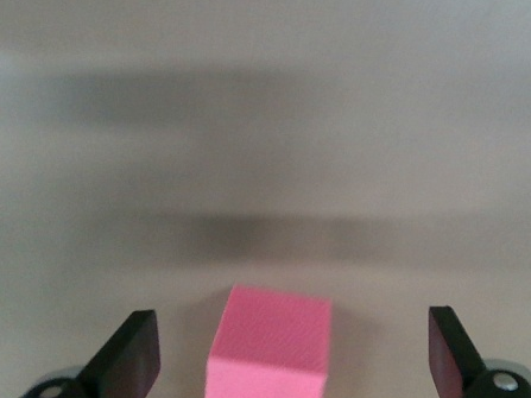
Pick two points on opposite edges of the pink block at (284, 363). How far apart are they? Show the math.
Actual size ≈ 5.5 cm
Endpoints: (209, 356), (327, 368)
Size in pixels = √((327 − 209)² + (368 − 356)²) = 119 px
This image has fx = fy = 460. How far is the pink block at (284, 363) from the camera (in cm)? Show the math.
Distance from the camera = focal length × actual size ÷ size in pixels = 460 × 5.5 ÷ 119 = 21.3 cm
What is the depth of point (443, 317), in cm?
13.8
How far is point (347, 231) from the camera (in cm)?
26.4
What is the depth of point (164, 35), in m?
0.232
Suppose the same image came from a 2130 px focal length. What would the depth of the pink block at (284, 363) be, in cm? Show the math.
Distance from the camera = focal length × actual size ÷ size in pixels = 2130 × 5.5 ÷ 119 = 98.4 cm
